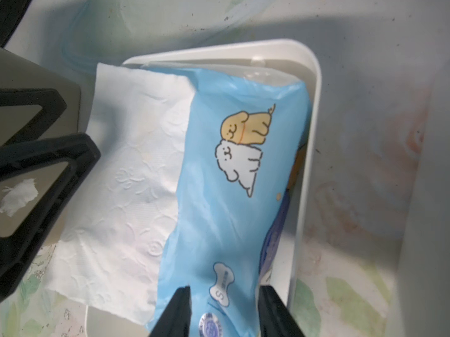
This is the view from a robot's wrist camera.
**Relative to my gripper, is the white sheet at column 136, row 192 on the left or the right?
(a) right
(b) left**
b

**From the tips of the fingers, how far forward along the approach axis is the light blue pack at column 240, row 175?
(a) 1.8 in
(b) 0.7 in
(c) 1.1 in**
c

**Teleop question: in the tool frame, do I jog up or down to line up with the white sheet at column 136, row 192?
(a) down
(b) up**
b

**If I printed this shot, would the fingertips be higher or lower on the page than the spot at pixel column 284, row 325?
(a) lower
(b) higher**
b

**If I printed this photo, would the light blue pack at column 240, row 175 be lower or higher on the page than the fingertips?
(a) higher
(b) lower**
a

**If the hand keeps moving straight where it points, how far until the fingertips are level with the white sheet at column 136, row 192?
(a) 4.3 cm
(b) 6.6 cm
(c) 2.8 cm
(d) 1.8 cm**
a

